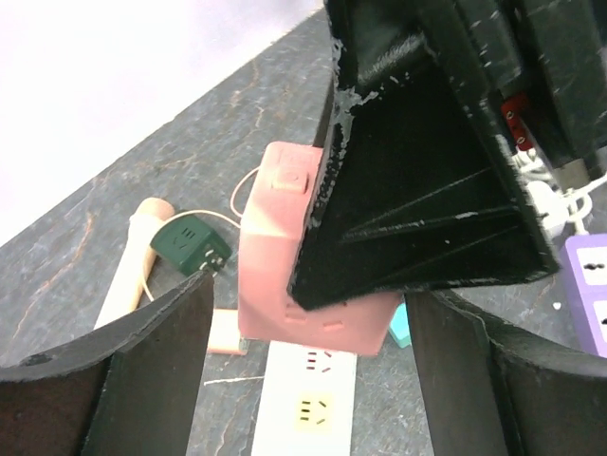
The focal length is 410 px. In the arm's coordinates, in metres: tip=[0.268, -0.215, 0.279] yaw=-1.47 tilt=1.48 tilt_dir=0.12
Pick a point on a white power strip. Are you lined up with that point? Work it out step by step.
White power strip: at (304, 418)
Going straight down, the gripper lands at: (310, 280)
Offset right in the picture ≈ -0.060 m
Offset up in the picture ≈ -0.006 m
Picture right, in the arm's axes = (cos(yaw), sin(yaw)) = (cos(-1.47), sin(-1.47)) = (0.101, -0.995)
Picture up, in the arm's axes = (-sin(yaw), cos(yaw)) = (0.995, 0.101)
Move = offset right × picture right + offset up × picture up = -0.060 × (0.101, -0.995) + (-0.006) × (0.995, 0.101) = (-0.012, 0.059) m
Goal = tip + move = (0.268, -0.215) + (-0.012, 0.059) = (0.256, -0.156) m
Distance to move = √((-0.012)² + 0.059²) = 0.060 m
Lined up (within 0.02 m)? 0.060 ≥ 0.02, so no
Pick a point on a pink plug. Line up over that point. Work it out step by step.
Pink plug: at (346, 327)
Going straight down, the gripper lands at: (310, 280)
Offset right in the picture ≈ 0.010 m
Offset up in the picture ≈ -0.012 m
Picture right, in the arm's axes = (cos(yaw), sin(yaw)) = (cos(-1.47), sin(-1.47)) = (0.101, -0.995)
Picture up, in the arm's axes = (-sin(yaw), cos(yaw)) = (0.995, 0.101)
Move = offset right × picture right + offset up × picture up = 0.010 × (0.101, -0.995) + (-0.012) × (0.995, 0.101) = (-0.011, -0.011) m
Goal = tip + move = (0.268, -0.215) + (-0.011, -0.011) = (0.257, -0.226) m
Distance to move = √((-0.011)² + (-0.011)²) = 0.016 m
Lined up already (within 0.02 m)? 0.016 < 0.02, so yes
